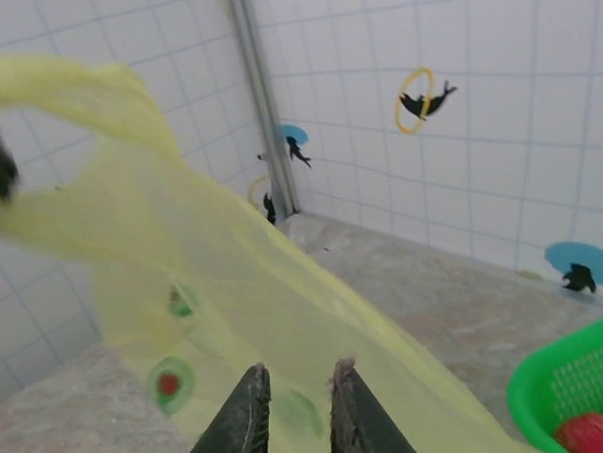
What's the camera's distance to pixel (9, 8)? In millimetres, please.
579 millimeters
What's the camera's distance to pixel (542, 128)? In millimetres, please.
554 millimeters
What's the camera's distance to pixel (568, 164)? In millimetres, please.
553 millimeters
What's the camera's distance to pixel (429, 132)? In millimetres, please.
671 millimeters
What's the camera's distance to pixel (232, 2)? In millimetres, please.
783 millimeters
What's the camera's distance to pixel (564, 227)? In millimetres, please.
594 millimeters
